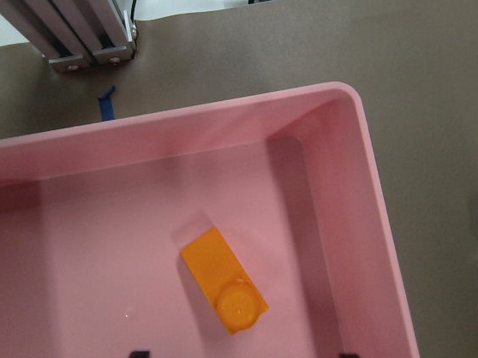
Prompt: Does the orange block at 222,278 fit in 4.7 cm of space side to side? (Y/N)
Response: Y

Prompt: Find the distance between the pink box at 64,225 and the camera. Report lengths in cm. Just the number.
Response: 30.5

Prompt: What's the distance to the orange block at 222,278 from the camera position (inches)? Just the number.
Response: 10.4

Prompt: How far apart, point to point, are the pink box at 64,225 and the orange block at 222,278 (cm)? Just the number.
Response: 13.0

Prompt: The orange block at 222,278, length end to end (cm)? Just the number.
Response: 7.0

